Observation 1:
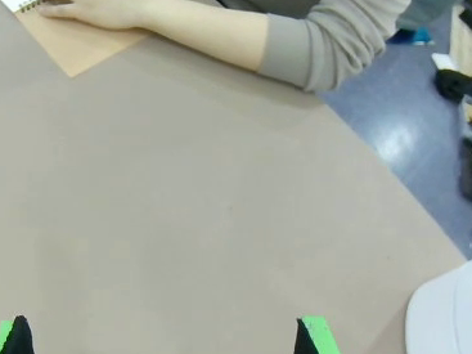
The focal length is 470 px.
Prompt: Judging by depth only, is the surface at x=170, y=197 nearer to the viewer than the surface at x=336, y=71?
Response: Yep.

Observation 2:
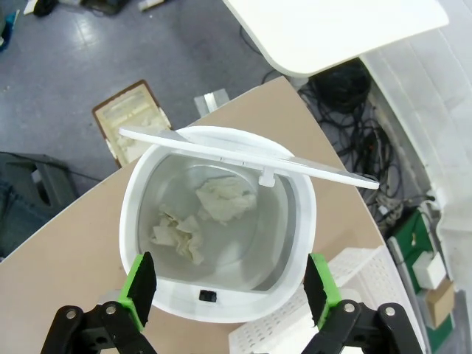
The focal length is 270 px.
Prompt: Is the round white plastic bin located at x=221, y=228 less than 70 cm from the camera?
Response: Yep.

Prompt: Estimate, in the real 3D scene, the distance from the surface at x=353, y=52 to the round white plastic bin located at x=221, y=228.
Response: 34 cm.

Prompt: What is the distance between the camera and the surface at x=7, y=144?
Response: 103 cm.

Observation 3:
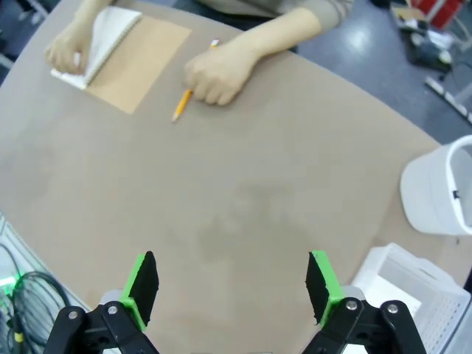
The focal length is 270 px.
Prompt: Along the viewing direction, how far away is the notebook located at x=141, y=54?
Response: 47 cm.

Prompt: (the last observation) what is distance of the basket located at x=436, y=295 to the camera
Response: 36 cm.

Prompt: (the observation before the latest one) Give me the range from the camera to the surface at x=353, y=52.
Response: 37 cm.

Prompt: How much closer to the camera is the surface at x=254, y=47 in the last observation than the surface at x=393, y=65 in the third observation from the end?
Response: 165 cm.

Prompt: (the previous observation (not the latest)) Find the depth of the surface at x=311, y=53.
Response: 35 cm.

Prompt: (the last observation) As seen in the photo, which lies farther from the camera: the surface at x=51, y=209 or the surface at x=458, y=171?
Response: The surface at x=51, y=209.

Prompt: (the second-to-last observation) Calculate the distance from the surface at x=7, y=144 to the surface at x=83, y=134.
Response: 49 cm.

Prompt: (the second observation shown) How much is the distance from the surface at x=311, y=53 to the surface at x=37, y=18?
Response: 177 cm.

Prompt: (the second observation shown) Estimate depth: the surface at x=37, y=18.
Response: 111 cm.

